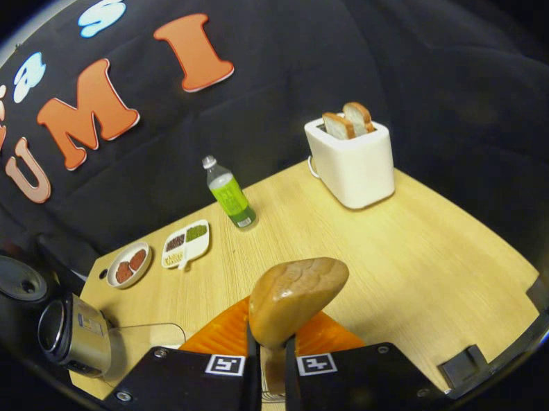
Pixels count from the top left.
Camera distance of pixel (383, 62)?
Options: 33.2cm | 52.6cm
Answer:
52.6cm
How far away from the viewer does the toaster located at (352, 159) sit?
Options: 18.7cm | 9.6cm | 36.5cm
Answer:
36.5cm
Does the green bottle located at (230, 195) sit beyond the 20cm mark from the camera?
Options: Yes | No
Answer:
Yes
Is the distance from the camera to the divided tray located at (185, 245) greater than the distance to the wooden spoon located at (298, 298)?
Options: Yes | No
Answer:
Yes
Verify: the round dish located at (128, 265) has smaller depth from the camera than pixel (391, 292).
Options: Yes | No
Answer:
No
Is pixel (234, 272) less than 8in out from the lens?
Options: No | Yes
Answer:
No
